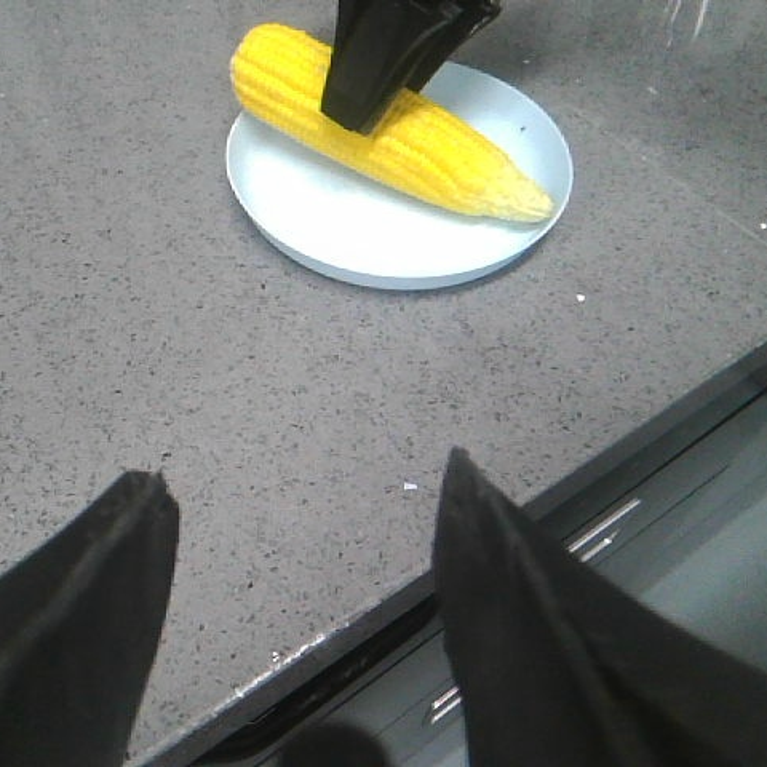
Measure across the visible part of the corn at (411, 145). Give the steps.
True size ≈ 17.8 cm
Edge pixels: (237, 52), (545, 218)
Size in pixels = √((545 − 237)² + (218 − 52)²) = 350 px
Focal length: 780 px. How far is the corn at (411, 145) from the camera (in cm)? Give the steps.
Distance from the camera = focal length × true size / size in pixels = 780 × 17.8 / 350 = 39.7 cm
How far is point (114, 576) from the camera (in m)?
0.093
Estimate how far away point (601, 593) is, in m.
0.084
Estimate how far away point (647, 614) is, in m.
0.080
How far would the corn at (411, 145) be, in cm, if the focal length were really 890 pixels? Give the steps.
Distance from the camera = focal length × true size / size in pixels = 890 × 17.8 / 350 = 45.3 cm
